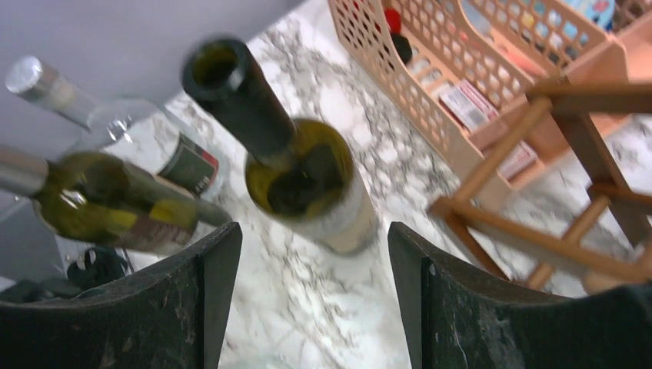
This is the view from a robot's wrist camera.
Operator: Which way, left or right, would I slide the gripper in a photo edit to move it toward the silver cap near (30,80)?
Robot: left
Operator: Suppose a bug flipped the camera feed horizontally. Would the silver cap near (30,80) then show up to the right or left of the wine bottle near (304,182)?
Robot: right
